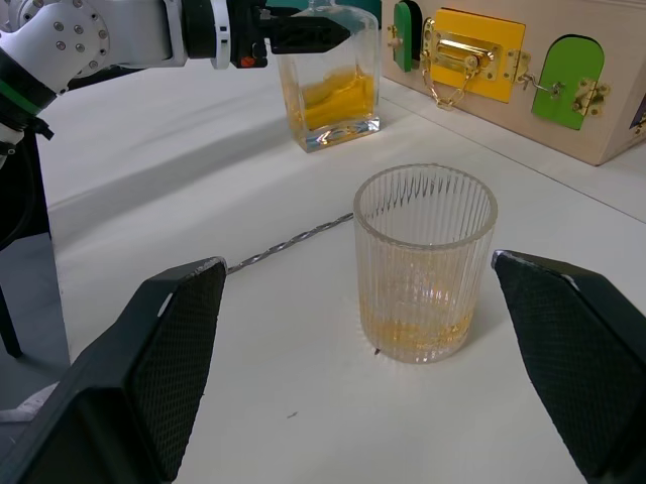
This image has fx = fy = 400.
### If I'm looking through this camera, how far away is the spot at <328, 275>?
A. 11.3 inches
B. 5.2 inches
C. 24.6 inches
D. 2.4 inches
A

### distance the spot at <446, 93> and the spot at <437, 50>
A. 1.8 inches
B. 3.5 inches
C. 1.0 inches
D. 0.5 inches
A

### The spot at <386, 175> is it farther from camera than the spot at <76, 180>?
A. Yes
B. No
B

